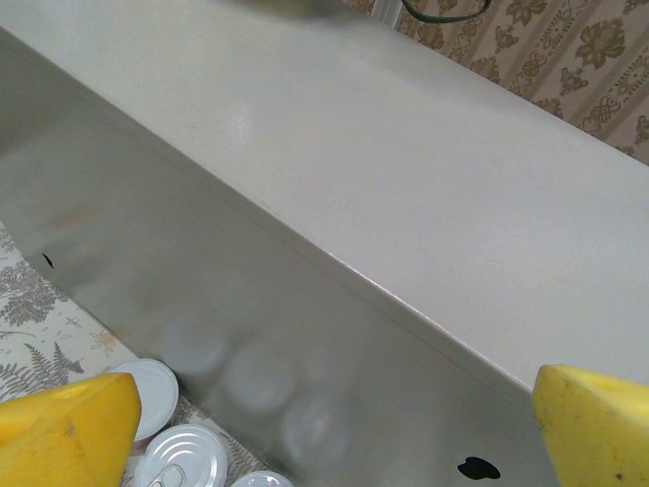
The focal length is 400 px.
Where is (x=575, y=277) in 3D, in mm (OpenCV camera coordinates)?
(107, 14, 170)

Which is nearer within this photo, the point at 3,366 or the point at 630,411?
the point at 630,411

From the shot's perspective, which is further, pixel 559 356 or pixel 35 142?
pixel 35 142

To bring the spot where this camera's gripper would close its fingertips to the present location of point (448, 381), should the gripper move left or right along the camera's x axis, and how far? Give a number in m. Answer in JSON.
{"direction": "right", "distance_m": 0.045}

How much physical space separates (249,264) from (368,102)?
0.367ft

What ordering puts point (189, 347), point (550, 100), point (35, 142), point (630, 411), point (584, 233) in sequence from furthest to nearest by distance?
point (550, 100) → point (189, 347) → point (35, 142) → point (584, 233) → point (630, 411)

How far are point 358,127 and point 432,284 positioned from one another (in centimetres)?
9.4

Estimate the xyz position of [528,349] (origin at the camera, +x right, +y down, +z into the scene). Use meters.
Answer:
(0.072, 0.038, 0.141)

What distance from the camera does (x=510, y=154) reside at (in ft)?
0.725

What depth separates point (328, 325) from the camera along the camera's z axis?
0.570 ft

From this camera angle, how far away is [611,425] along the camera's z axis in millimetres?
68

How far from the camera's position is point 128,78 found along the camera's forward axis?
180 millimetres

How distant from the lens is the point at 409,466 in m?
0.211

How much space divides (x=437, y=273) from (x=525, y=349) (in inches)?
1.60

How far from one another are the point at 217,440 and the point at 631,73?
745 mm

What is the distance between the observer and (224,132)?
0.173 m

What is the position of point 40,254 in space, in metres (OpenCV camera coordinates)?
(-0.301, 0.011, 0.409)

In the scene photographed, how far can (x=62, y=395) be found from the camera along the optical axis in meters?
0.079

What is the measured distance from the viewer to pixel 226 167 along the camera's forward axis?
0.161 m

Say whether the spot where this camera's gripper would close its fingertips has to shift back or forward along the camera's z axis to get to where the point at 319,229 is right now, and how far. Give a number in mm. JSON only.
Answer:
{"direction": "forward", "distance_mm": 59}

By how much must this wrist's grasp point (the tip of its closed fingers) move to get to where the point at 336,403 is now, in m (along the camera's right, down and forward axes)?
(0.003, 0.053, 0.122)

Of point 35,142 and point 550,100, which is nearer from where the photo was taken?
point 35,142

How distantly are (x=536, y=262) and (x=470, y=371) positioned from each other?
0.205 feet

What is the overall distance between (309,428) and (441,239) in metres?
0.168

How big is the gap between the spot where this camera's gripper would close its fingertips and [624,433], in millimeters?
56

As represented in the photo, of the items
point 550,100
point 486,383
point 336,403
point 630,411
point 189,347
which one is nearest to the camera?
point 630,411

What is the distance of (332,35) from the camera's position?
0.261m
